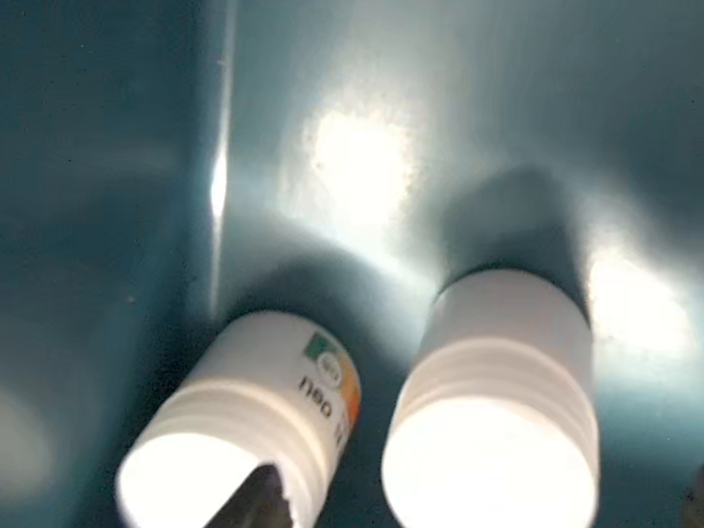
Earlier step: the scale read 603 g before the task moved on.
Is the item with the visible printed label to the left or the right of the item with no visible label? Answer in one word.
Left
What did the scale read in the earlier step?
The scale read 603 g.
Depth to the upright white can at (490,428), please. (in centimetres)
10.5 centimeters
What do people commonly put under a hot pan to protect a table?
A trivet or heat mat
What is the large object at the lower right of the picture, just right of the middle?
A plain white round container
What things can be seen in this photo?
Two white round containers, one with a printed label, are on a shiny blue-green surface, with a dark gripper tip at the bottom edge.
Which is nearest the camera out of the surface at (510,55) and the surface at (113,520)?
the surface at (510,55)
